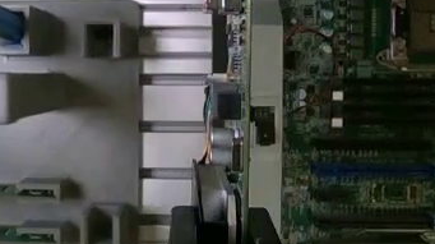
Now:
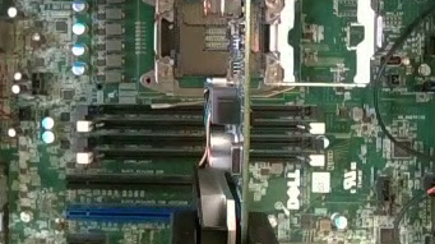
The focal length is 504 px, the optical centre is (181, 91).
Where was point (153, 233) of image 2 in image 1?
[384, 187]
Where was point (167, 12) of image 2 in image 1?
[401, 0]
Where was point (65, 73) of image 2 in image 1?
[311, 51]
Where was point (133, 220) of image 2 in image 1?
[367, 176]
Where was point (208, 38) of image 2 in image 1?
[434, 22]
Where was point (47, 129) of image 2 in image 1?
[297, 99]
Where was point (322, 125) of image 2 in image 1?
out of view
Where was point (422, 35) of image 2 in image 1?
out of view
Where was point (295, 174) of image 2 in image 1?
out of view
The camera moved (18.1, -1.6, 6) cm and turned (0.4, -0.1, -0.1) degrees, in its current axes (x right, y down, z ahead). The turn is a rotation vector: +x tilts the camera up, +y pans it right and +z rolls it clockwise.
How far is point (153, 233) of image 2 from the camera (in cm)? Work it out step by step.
In image 1: (384, 187)
Lens distortion: small
Corrected for the turn = (384, 187) rotated by (-0.4, 0.1, 0.1) degrees = (385, 191)
Shift in x = 385 - 153 = 232 px
Pixels from centre = 385 - 181 = 204 px
Depth = (focal length × move right - pixels from centre × move ahead) / shift = (504 × 18.1 - 204 × 6) / 232 = (9122.4 - 1224) / 232 = 7898.4 / 232 = 34.0 cm
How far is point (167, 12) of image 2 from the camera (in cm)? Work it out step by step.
In image 1: (401, 0)
Lens distortion: small
Corrected for the turn = (401, 0) rotated by (-0.4, 0.1, 0.1) degrees = (402, 4)
Shift in x = 402 - 167 = 235 px
Pixels from centre = 402 - 181 = 221 px
Depth = (focal length × move right - pixels from centre × move ahead) / shift = (504 × 18.1 - 221 × 6) / 235 = (9122.4 - 1326) / 235 = 7796.4 / 235 = 33.2 cm
